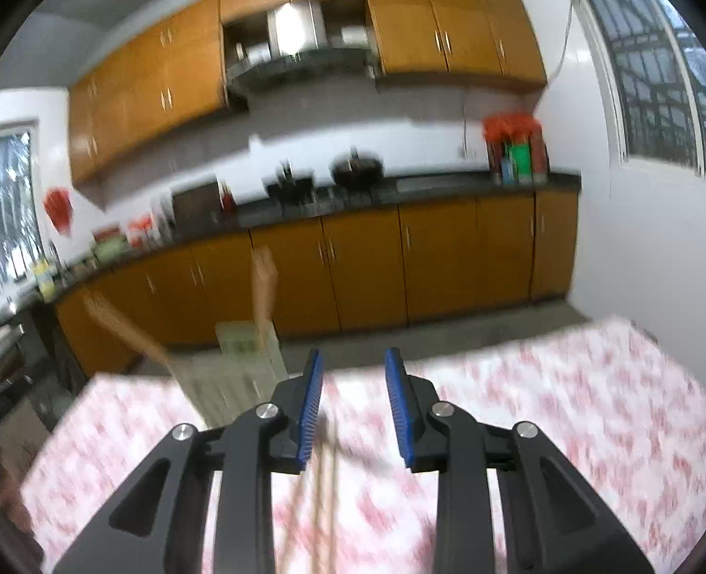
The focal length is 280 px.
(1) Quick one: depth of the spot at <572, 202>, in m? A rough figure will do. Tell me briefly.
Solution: The depth is 1.3 meters.
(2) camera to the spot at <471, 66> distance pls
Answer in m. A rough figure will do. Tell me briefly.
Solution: Looks like 1.2 meters.
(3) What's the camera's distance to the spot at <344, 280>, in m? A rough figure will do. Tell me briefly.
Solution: Estimated at 1.5 meters.
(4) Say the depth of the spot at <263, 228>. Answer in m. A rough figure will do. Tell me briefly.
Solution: The depth is 1.4 meters.
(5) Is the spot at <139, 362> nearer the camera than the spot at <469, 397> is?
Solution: no
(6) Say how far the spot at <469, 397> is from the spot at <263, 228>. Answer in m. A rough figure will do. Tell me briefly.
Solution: It's about 1.3 meters.
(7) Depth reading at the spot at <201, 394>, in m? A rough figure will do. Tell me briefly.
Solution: Approximately 0.3 meters.
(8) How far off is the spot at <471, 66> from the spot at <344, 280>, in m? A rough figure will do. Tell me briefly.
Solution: roughly 1.5 meters
